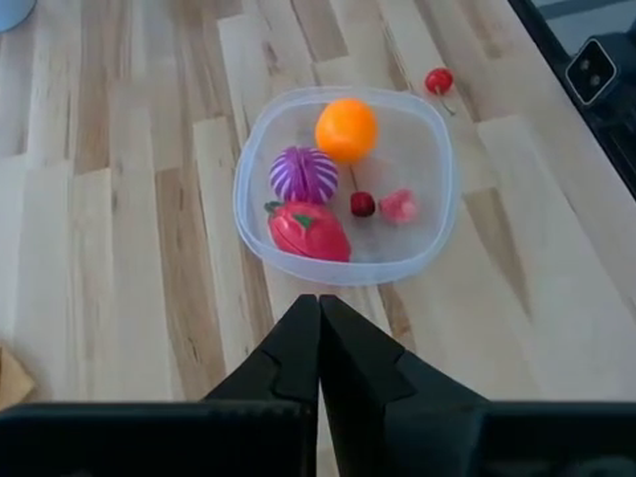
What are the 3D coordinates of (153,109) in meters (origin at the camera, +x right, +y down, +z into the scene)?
(-0.173, -0.135, 0.438)

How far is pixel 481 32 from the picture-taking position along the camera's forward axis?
459mm

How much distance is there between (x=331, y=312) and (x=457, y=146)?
348mm

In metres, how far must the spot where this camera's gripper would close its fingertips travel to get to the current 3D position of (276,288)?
0.248

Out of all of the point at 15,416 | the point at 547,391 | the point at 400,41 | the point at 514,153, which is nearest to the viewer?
the point at 15,416

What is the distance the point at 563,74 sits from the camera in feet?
1.403

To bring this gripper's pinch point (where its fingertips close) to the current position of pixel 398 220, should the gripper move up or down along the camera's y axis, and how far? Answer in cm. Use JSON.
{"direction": "up", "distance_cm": 3.5}

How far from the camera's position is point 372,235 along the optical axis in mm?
370

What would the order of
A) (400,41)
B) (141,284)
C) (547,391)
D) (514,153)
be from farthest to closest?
(400,41) → (514,153) → (141,284) → (547,391)

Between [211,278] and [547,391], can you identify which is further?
[211,278]

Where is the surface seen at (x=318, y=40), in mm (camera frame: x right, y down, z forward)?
(0, -214, 466)

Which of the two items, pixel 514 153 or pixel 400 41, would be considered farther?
pixel 400 41

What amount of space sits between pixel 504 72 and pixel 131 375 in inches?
17.40

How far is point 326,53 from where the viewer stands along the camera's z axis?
1.500 feet

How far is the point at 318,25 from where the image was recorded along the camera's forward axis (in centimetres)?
47.5

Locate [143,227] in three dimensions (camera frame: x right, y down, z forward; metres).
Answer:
(-0.160, -0.010, 0.382)

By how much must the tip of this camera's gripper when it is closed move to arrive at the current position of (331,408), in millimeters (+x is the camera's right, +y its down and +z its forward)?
(1, 15, -22)

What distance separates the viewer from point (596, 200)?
0.376m

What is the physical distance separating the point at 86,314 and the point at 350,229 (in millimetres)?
237

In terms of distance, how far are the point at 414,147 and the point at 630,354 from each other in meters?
0.231

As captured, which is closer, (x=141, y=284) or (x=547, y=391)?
(x=547, y=391)

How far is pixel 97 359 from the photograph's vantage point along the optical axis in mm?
335

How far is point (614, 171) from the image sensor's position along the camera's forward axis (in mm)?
387

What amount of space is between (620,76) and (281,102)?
29.0 centimetres

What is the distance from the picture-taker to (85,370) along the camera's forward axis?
331mm

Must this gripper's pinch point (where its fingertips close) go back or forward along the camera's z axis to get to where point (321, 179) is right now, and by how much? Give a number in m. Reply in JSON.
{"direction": "forward", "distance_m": 0.243}

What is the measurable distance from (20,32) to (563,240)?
0.633 meters
